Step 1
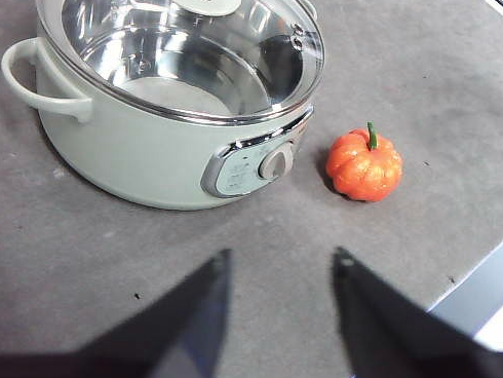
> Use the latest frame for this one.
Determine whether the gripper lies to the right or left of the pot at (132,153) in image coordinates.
right
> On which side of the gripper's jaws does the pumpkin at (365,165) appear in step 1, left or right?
right
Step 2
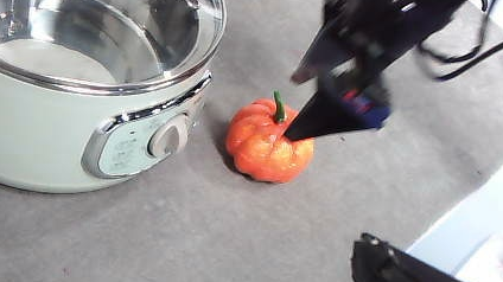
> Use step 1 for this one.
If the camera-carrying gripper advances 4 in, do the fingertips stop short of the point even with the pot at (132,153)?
Yes
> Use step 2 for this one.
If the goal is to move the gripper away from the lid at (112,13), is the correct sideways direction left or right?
right
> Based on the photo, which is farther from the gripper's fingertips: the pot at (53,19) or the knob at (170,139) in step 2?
pot
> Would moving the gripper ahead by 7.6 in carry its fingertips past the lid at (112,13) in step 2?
No
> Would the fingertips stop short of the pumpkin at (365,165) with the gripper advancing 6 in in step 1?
Yes
